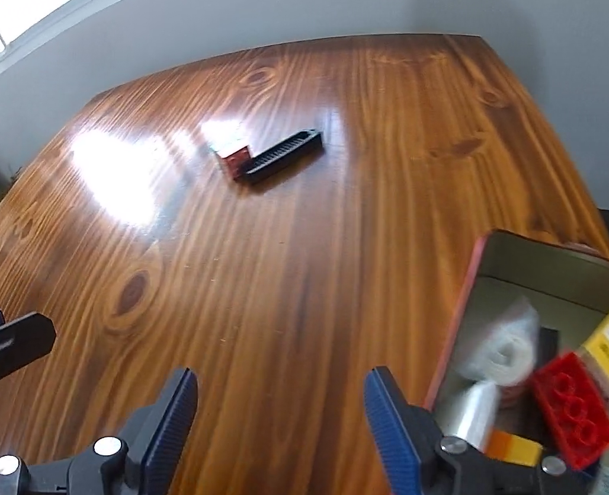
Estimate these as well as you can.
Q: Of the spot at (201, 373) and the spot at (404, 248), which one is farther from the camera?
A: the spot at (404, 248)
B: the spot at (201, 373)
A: A
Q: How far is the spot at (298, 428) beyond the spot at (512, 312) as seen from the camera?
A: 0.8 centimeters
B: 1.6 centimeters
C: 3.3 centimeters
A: C
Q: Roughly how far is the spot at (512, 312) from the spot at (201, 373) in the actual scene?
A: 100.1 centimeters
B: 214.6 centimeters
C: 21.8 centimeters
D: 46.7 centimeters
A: C
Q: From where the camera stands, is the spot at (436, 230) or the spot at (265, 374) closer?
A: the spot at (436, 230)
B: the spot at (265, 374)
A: B
